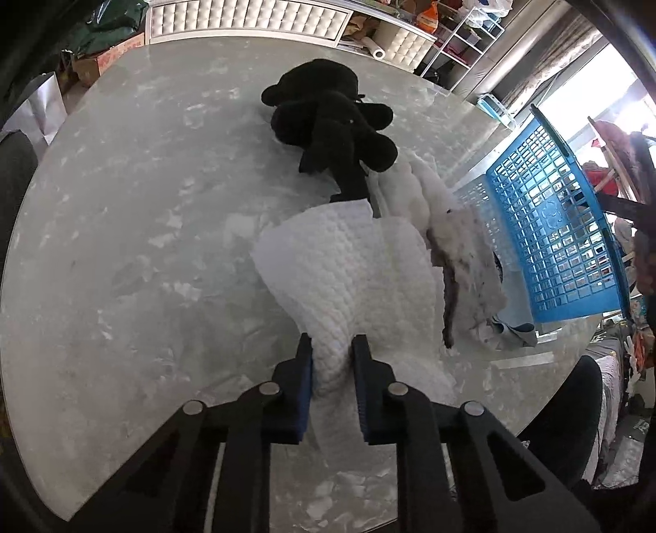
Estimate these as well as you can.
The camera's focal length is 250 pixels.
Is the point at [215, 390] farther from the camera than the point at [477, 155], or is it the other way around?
point at [477, 155]

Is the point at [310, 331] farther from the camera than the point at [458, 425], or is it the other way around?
point at [310, 331]

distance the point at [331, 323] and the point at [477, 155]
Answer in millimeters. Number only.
364

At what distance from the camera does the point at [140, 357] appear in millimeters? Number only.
105

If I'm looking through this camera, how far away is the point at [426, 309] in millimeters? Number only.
127

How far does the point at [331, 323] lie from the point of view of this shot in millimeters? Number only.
109

